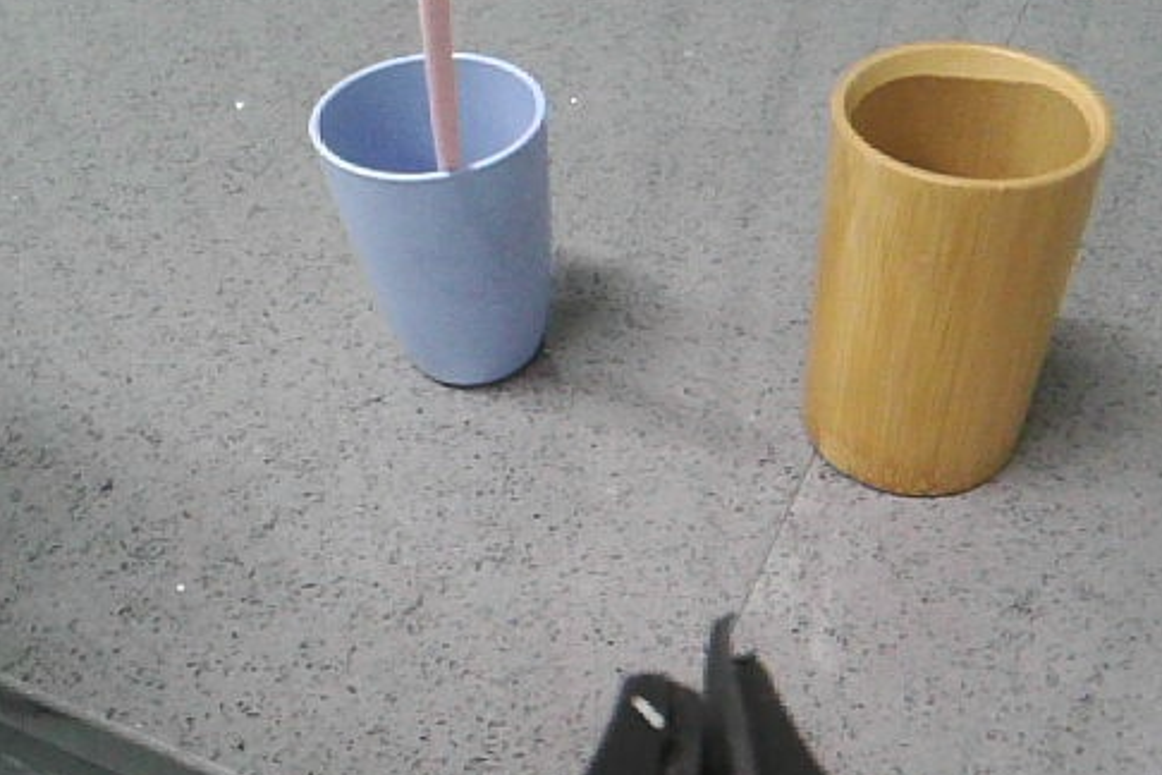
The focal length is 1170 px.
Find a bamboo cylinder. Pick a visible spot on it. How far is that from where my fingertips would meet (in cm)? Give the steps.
Where the fingertips would meet: at (706, 759), depth ≈ 11.7 cm
Bamboo cylinder: at (967, 151), depth ≈ 39.6 cm
Forward = object depth - fingertip depth = 39.6 - 11.7 = 27.9 cm
Right of the fingertips ≈ 9.4 cm
Down from the fingertips ≈ -12.7 cm
Straight-line distance = √(forward² + right² + down²) = √(27.9² + 9.4² + (-12.7)²) = 32.1 cm
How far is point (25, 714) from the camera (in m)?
0.380
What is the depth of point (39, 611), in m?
0.389
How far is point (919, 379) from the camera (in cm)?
37.7
